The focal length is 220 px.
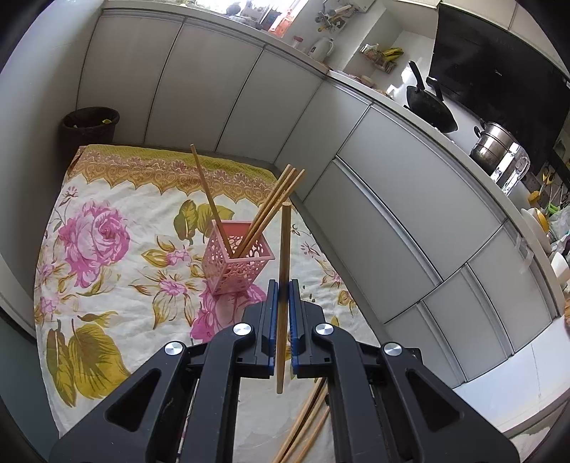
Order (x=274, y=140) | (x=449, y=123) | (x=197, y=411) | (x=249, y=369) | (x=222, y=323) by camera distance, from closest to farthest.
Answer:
(x=197, y=411) < (x=249, y=369) < (x=222, y=323) < (x=449, y=123) < (x=274, y=140)

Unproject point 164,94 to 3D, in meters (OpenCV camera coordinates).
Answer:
(-0.535, -0.612, 0.722)

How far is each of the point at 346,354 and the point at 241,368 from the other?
0.121ft

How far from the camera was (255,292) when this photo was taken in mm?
377

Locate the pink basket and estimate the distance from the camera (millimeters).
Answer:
(237, 262), 278 millimeters

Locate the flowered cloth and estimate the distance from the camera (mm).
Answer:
(107,285), 237 mm

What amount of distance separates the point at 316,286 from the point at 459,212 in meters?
0.56

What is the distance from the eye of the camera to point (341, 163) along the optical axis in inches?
37.88

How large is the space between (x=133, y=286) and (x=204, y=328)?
125 mm

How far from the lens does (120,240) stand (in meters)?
0.29

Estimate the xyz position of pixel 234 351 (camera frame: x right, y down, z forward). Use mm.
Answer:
(-18, 42, 68)

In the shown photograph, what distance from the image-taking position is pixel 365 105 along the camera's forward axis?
0.83 m

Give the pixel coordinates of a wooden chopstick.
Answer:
(284, 249)

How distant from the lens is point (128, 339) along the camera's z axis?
0.686 ft

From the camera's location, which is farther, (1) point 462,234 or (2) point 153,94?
(2) point 153,94

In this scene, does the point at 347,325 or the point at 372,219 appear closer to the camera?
the point at 347,325

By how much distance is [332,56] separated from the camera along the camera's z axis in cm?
122.0

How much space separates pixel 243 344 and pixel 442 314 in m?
0.82

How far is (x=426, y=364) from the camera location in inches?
24.22

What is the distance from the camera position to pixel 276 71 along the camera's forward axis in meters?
0.87
